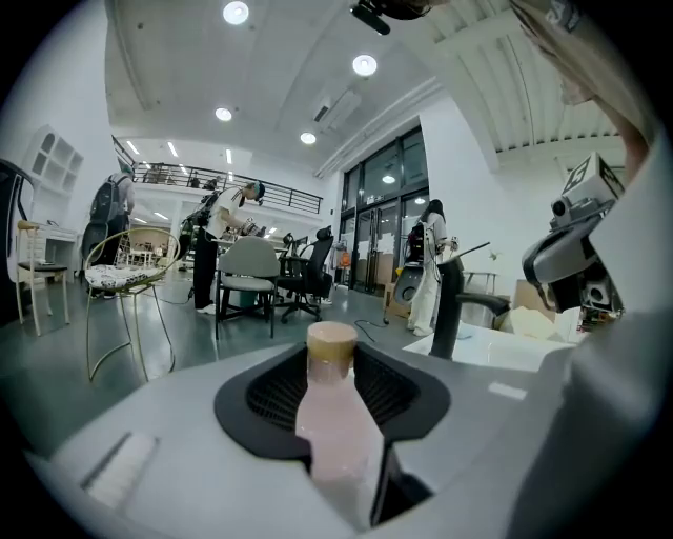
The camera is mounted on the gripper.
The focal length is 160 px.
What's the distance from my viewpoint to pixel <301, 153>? About 5.54 m.
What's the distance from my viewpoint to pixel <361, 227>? About 5.09 m.
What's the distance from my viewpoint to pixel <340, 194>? About 5.78 m.
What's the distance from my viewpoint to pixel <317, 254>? About 1.96 m.
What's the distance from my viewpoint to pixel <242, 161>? About 5.37 m.
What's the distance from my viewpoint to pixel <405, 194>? About 3.54 m.
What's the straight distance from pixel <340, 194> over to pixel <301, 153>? About 2.40 m.
